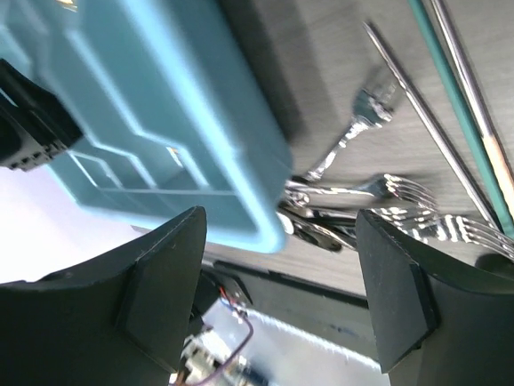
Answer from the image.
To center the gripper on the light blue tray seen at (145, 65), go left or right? Left.
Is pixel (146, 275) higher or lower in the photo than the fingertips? Lower.
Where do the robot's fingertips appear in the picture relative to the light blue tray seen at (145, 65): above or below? Below.
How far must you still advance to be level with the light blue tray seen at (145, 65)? 17.5 cm.
